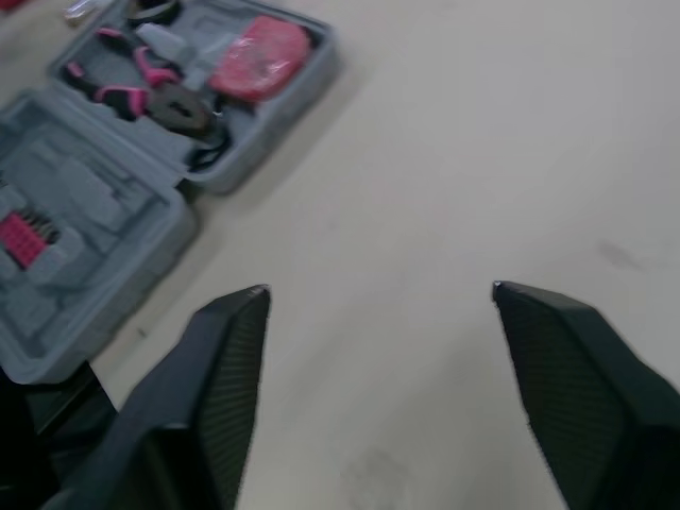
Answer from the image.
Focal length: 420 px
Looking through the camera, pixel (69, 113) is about 28.4 centimeters away.
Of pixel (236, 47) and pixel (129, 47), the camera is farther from pixel (129, 47).
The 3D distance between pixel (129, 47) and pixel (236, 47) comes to 10.4 centimeters.
